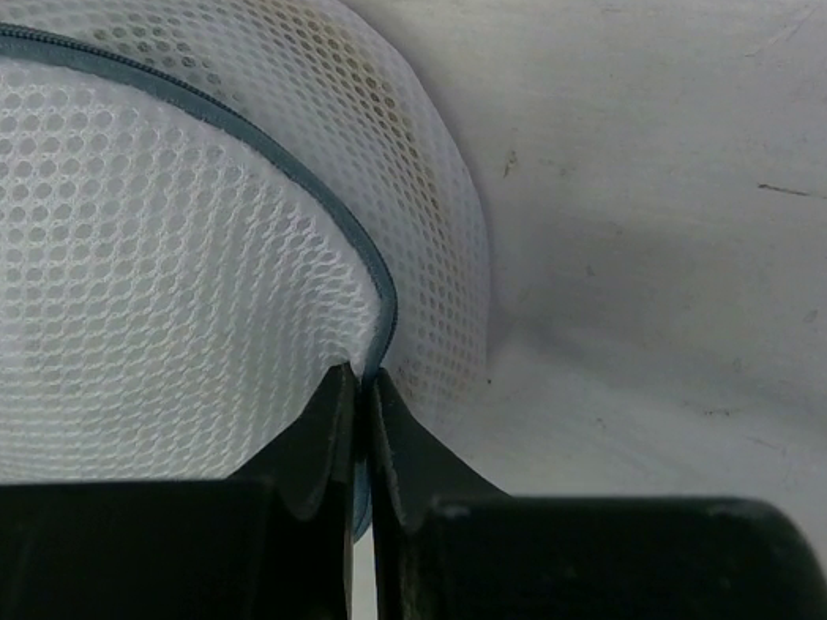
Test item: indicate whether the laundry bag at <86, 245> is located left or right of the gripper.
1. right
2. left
2
